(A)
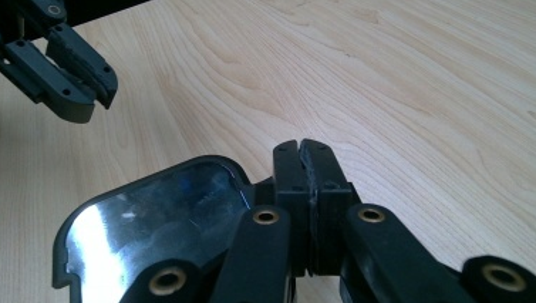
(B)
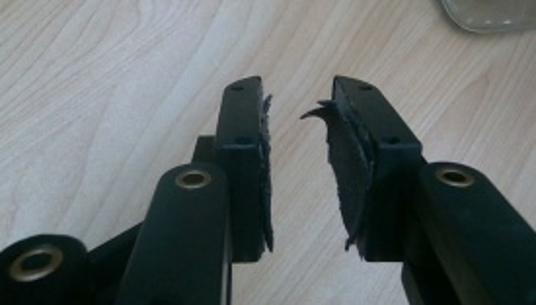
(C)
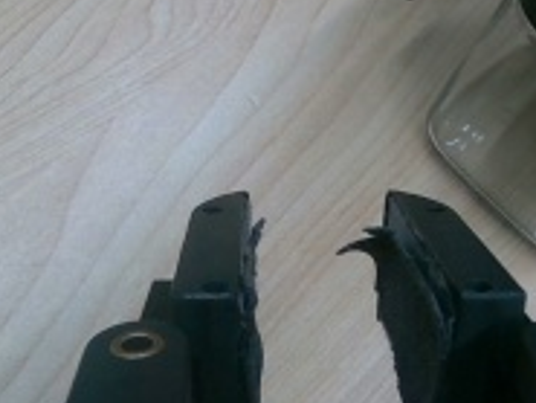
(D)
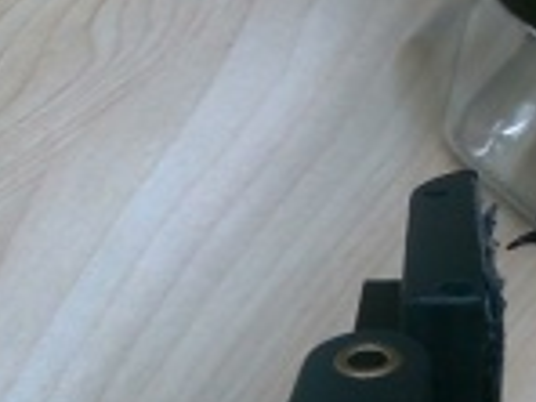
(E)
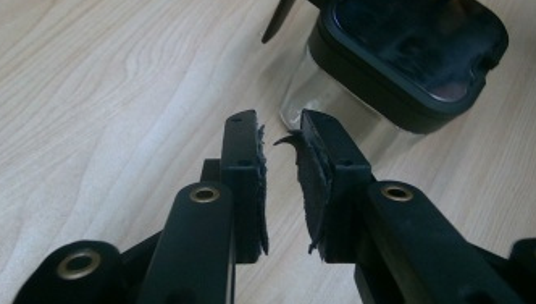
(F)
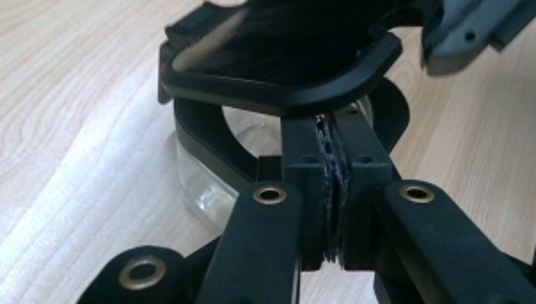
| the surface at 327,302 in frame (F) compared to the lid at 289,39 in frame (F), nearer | The lid at 289,39 in frame (F). |
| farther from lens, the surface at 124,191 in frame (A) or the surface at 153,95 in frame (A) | The surface at 153,95 in frame (A). |
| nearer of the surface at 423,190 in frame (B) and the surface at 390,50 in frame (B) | The surface at 423,190 in frame (B). |
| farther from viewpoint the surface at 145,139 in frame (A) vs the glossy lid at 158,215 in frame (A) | The surface at 145,139 in frame (A). |
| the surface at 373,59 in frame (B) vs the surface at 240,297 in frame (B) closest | The surface at 240,297 in frame (B). |
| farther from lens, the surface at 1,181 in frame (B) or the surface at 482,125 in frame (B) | The surface at 482,125 in frame (B). |
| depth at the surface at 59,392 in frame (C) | 16.9cm. |
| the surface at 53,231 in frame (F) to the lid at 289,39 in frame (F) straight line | 14.5cm. |
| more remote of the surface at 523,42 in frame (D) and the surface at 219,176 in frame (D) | The surface at 219,176 in frame (D). |
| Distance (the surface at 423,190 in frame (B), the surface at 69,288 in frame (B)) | 5.8cm. |
